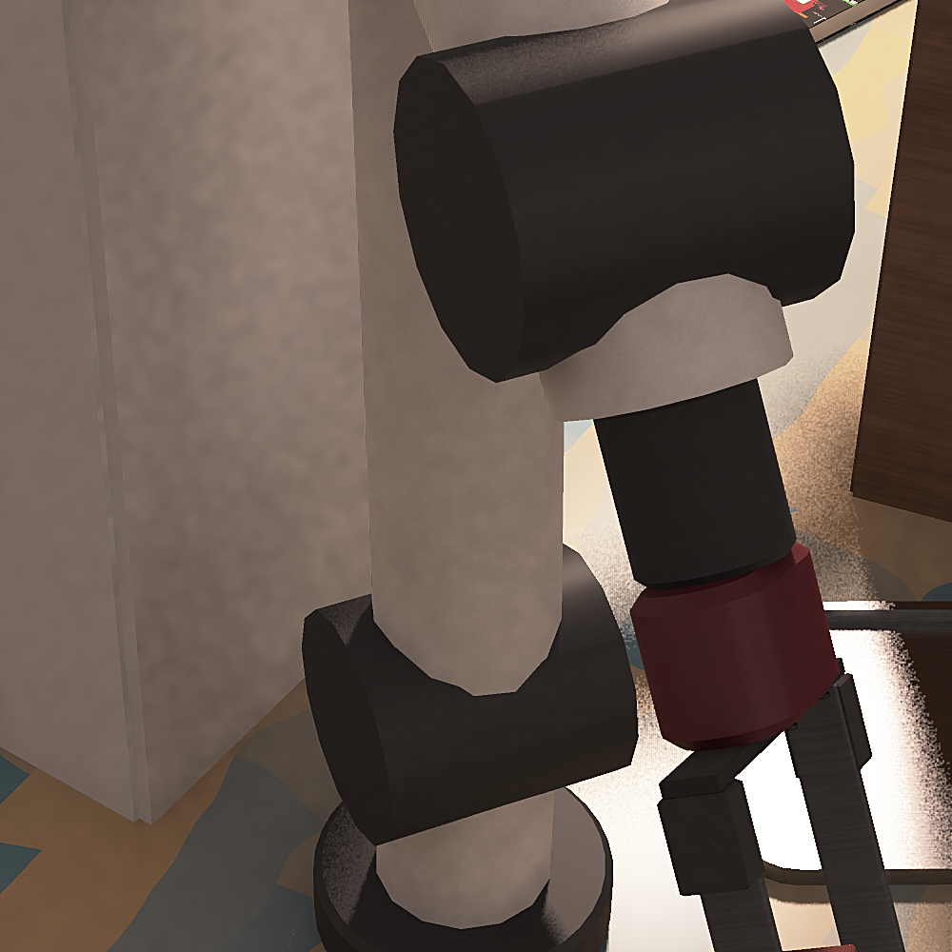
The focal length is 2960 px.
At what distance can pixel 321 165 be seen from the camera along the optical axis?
1.32 m

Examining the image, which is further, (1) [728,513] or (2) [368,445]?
(2) [368,445]

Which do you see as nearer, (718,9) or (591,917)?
(718,9)

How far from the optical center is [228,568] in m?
1.40

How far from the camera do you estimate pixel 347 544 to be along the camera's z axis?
149.2cm

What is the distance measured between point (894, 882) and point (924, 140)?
0.36 m

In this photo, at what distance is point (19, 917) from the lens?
4.565ft

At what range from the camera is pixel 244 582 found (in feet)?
4.64

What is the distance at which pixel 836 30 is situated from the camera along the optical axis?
196.1cm

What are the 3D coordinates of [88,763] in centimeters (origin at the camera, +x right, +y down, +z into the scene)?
(-18.8, 13.9, 143.1)

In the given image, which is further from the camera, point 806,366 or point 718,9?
point 806,366

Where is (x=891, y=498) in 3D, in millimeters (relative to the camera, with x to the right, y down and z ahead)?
(227, 12, 1612)

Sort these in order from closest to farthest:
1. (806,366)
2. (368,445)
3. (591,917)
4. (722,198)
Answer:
(722,198)
(368,445)
(591,917)
(806,366)

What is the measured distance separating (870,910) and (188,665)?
1.502ft

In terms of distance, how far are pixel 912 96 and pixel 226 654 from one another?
43.1 cm

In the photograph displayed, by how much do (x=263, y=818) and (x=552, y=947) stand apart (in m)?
0.18

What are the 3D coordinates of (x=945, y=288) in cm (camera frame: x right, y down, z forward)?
(24.0, -9.6, 151.0)

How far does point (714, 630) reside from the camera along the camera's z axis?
94.4 centimetres

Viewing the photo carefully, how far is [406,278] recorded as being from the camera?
112.2 centimetres

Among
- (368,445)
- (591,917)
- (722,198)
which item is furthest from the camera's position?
(591,917)

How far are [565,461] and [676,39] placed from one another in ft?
2.36

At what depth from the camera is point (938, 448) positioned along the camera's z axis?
1.58 metres

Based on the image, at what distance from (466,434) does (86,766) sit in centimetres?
36.5
